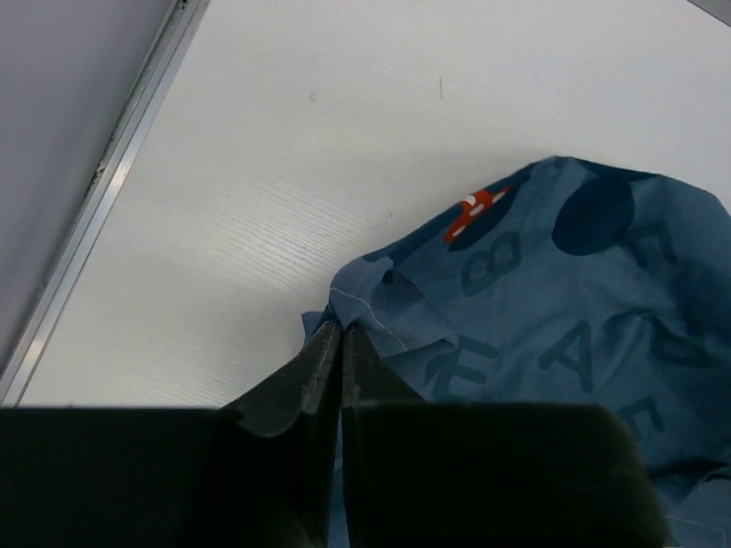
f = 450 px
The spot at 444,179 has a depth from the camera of 36.5 cm.
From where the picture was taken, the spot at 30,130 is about 28.5 cm away.
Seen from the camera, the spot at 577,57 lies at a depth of 38.9 cm.
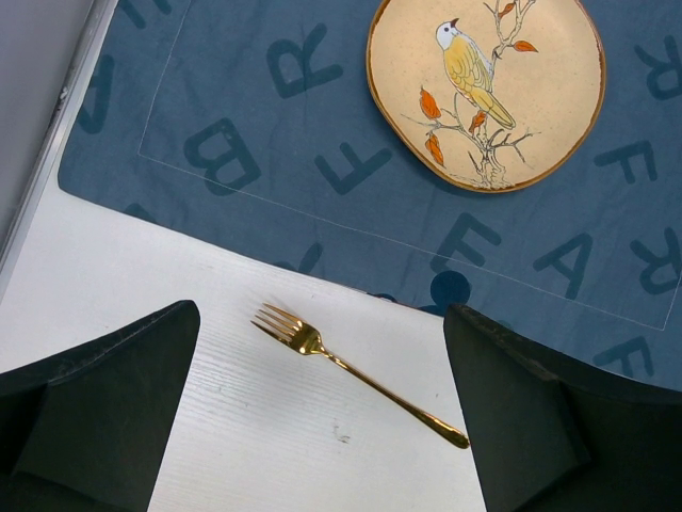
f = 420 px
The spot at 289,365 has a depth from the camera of 33.5 cm.
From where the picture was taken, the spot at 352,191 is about 34.0 cm away.
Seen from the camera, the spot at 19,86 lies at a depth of 32.4 cm.
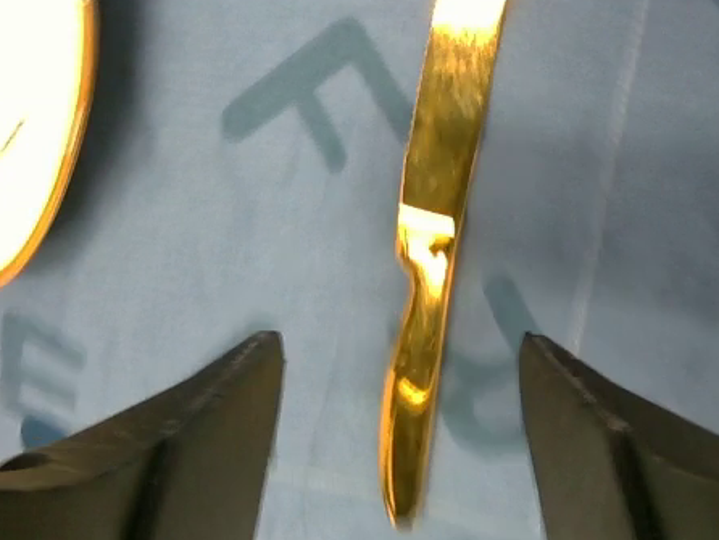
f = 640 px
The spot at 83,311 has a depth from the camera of 24.6 cm.
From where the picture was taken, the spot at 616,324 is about 17.3 cm away.
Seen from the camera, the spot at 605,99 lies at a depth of 15.2 cm.
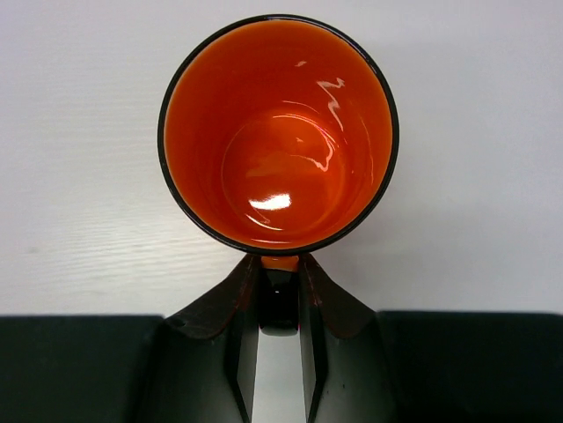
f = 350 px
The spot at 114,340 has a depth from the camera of 3.2 cm.
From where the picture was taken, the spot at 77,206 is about 22.6 cm away.
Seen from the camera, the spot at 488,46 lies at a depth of 25.3 cm.
